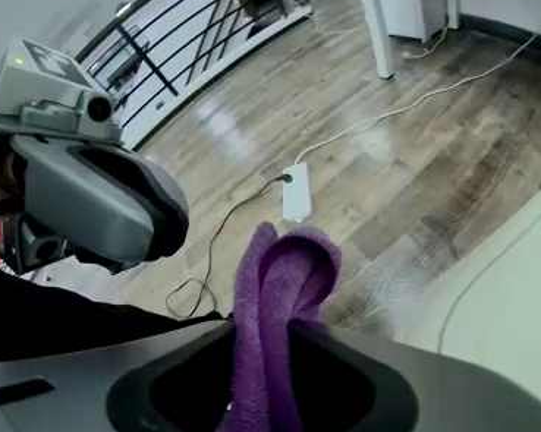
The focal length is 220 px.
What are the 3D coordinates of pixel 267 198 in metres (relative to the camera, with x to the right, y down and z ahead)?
(-0.011, -0.066, 0.834)

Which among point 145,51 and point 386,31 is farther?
point 145,51

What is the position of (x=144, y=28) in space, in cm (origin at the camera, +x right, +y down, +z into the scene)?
(-120.8, -182.0, 158.1)

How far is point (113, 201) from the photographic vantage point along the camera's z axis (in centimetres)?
7.6

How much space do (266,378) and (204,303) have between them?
2.307 ft

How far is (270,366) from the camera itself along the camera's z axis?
94 mm

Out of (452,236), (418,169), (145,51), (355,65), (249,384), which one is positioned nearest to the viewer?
(249,384)

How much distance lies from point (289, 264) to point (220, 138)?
1266mm

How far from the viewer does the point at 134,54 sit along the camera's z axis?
1634 millimetres

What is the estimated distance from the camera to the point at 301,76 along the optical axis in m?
1.210

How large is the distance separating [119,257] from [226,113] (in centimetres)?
151.8

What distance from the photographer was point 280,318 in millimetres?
100

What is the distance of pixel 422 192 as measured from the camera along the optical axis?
0.570 meters

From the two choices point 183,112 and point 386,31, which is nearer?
point 386,31

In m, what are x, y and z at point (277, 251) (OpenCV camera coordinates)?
(0.004, 0.019, 0.116)

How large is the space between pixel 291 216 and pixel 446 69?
3.204 ft

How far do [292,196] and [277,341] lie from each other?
26.01 inches

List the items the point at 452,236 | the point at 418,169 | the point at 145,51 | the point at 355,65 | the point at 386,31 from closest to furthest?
the point at 452,236, the point at 418,169, the point at 386,31, the point at 355,65, the point at 145,51

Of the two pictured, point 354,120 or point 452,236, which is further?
point 354,120

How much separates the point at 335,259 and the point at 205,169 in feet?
3.719

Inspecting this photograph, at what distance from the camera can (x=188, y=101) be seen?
1.926 meters

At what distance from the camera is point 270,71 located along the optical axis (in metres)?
1.459

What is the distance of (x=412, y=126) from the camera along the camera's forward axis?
68.9 cm
